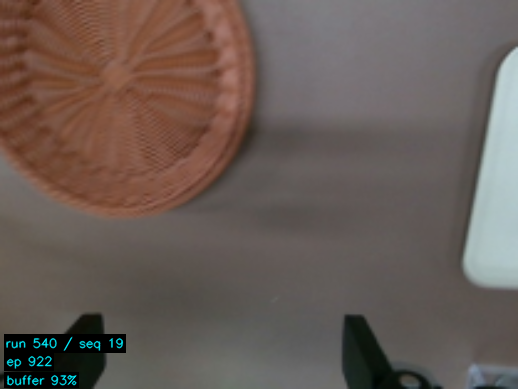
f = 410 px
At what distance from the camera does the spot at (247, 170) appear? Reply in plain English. Around 46.1 cm.
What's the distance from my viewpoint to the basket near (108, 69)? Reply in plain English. Roughly 42.8 cm from the viewpoint.
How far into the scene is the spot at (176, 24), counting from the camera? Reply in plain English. The camera is 40.3 cm from the spot at (176, 24).
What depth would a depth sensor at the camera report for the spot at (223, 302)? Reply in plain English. The spot at (223, 302) sits about 52.9 cm away.
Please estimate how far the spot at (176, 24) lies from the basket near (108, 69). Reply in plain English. roughly 8.9 cm
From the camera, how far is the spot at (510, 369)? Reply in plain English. It's roughly 51.3 cm from the lens.
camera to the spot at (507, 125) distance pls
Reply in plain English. Around 40.9 cm.
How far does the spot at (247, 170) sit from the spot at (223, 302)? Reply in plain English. Estimated: 18.5 cm.
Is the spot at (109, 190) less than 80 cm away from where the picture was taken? Yep
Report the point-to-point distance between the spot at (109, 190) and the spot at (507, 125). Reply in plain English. Straight line: 42.7 cm.
